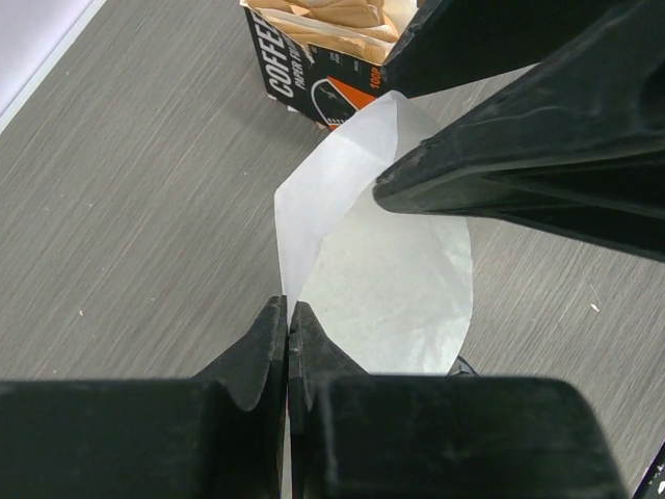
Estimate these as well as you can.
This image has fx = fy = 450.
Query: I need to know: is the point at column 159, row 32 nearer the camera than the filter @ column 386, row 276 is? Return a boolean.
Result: false
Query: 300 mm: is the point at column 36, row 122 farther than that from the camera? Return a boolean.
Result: true
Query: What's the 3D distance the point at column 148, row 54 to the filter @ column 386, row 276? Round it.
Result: 46 cm
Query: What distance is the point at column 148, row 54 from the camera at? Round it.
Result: 48 cm
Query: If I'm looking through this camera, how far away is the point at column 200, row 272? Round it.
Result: 43 cm
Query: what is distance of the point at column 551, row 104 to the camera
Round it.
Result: 7 cm
